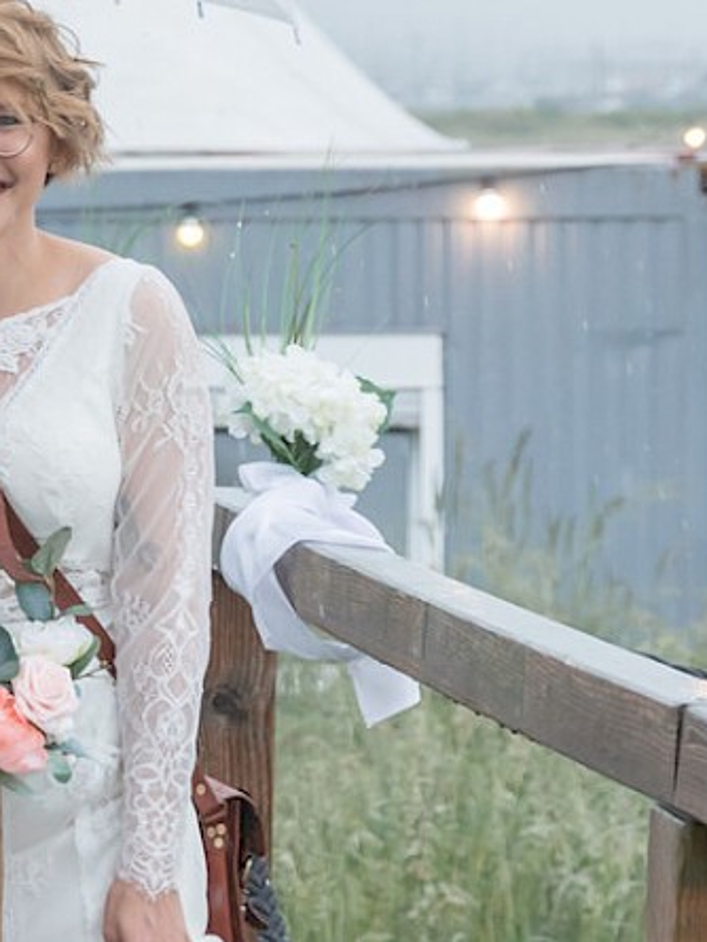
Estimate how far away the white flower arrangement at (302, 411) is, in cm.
421.5
